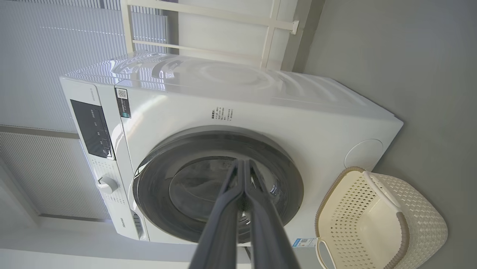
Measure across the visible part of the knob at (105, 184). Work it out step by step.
Actual size ≈ 5.2 cm
Edge pixels: (100, 177), (112, 192)
Apparent size = √((112 − 100)² + (192 − 177)²) = 19 px
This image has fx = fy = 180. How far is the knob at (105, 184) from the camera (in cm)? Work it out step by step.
Depth = focal length × actual size / apparent size = 180 × 5.2 / 19 = 49.3 cm
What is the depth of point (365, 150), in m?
0.467
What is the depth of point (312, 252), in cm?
82.3
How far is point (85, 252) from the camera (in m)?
1.257
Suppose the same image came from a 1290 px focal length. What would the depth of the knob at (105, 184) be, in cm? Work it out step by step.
Depth = focal length × actual size / apparent size = 1290 × 5.2 / 19 = 353.1 cm
